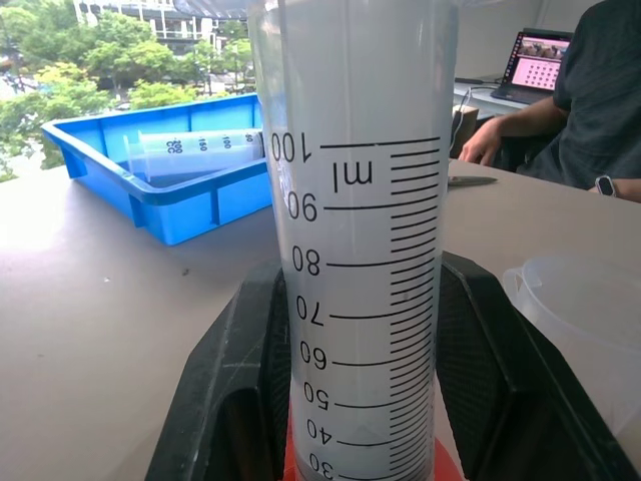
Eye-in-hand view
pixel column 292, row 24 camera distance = 0.061m.
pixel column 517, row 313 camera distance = 0.069m.
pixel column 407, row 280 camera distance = 0.072m.
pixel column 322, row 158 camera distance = 0.065m.
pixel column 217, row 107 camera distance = 0.498m.
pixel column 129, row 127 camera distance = 0.420m.
